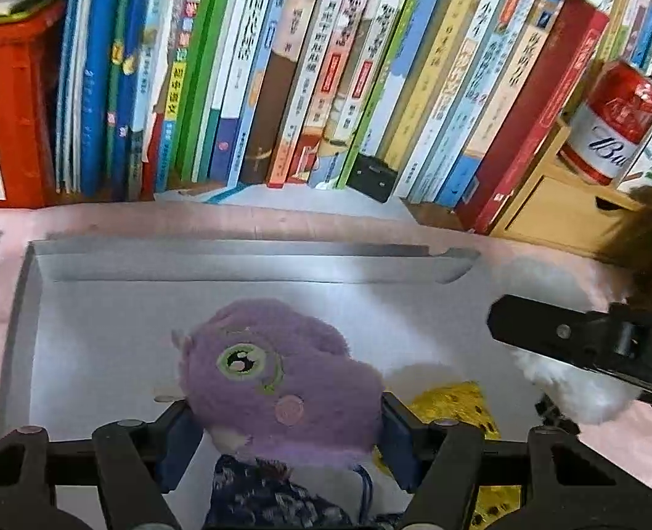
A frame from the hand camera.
If I'm looking through this camera, how far away is the spot at pixel <127, 100>? I need it in mm. Number only.
=> 253
Camera distance of the spot at pixel <296, 168>? I need it in mm. Number only.
=> 366
Tell me how far into the scene the spot at pixel <495, 461> sits, measured from the camera. I need it in mm. Number only.
=> 86
Please tell me the depth of the spot at pixel <458, 442> as seen from the camera. I need it in mm. Number only.
=> 90
